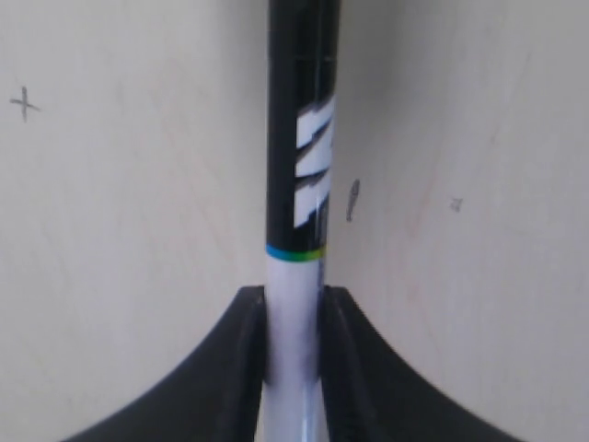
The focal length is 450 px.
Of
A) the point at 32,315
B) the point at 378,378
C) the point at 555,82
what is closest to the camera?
the point at 378,378

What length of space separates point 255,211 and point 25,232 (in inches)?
3.07

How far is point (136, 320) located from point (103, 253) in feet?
0.09

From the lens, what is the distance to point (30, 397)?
0.17 m

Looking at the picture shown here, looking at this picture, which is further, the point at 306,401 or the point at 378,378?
the point at 306,401

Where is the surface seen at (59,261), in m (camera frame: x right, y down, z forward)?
(-0.079, 0.021, 0.155)

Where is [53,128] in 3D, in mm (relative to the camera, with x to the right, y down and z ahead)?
(-75, -23, 143)

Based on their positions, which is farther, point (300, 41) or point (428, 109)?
point (428, 109)

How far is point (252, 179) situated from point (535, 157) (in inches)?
3.38

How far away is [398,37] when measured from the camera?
130 mm

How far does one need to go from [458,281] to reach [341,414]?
0.08m

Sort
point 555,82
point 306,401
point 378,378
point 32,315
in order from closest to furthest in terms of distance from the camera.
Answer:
point 378,378 < point 306,401 < point 555,82 < point 32,315

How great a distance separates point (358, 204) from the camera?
0.14m

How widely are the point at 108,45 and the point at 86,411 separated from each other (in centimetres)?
13.0

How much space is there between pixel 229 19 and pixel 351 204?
66 millimetres

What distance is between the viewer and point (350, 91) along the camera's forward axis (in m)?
0.14

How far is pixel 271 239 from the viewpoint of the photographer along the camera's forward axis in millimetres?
102

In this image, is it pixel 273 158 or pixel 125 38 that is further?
pixel 125 38

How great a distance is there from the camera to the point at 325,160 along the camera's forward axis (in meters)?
0.10

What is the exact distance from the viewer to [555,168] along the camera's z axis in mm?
138

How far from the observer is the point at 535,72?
5.15 inches

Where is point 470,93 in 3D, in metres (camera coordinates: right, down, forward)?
(0.052, -0.031, 0.133)

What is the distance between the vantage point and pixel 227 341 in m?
0.09
